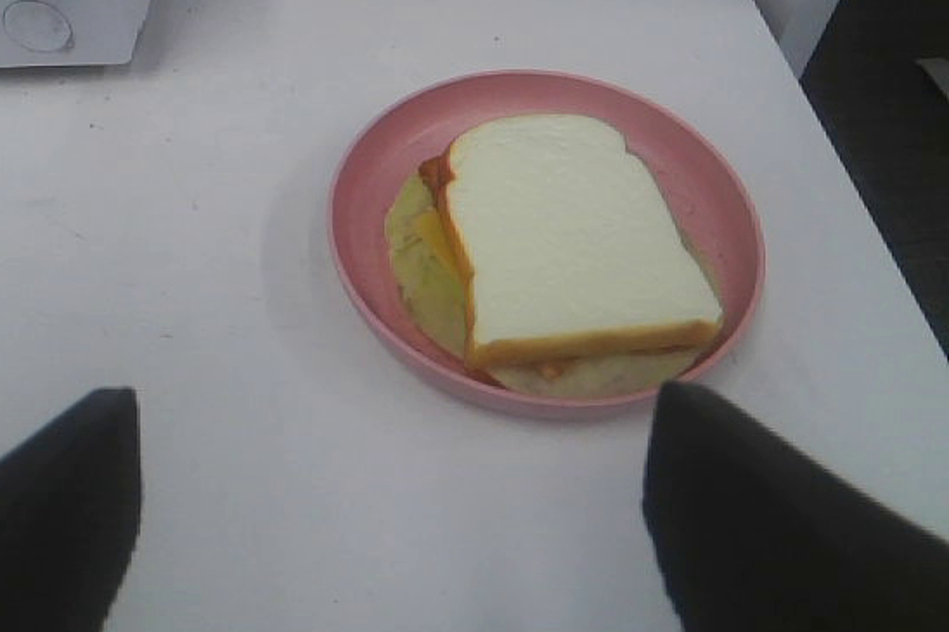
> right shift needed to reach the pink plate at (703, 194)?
Yes.
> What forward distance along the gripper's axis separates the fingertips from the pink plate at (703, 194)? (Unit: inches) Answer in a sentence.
Counting only the direction the gripper points, the pink plate at (703, 194) is ahead of the jaw tips by 12.7 in.
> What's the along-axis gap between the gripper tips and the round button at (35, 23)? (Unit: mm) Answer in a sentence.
Depth-wise, along the approach, the round button at (35, 23) lies in front of the fingers by 393 mm.
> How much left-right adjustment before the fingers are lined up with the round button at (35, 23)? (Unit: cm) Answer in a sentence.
The lateral move that lines the hand up with the round button at (35, 23) is 19.1 cm to the left.
